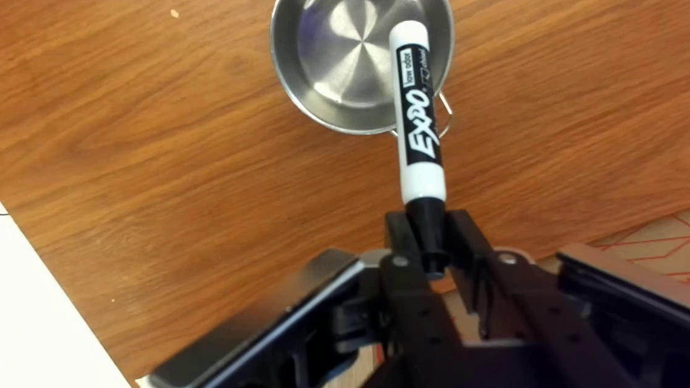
| depth of the reddish-brown table at (208, 214) | 35.2 cm |
| camera range to the grey metal cup at (296, 84) | 26.7 cm |
| d(the spot at pixel (115, 68), the reddish-brown table at (208, 214)) | 12.2 cm |
| which nearer the spot at pixel (327, 154) vs the spot at pixel (58, 346) | The spot at pixel (327, 154) |
| the grey metal cup at (296, 84) ↔ the spot at pixel (327, 154) distance | 7.5 cm |
| lens-to-spot at pixel (115, 68) distance | 31.5 cm |
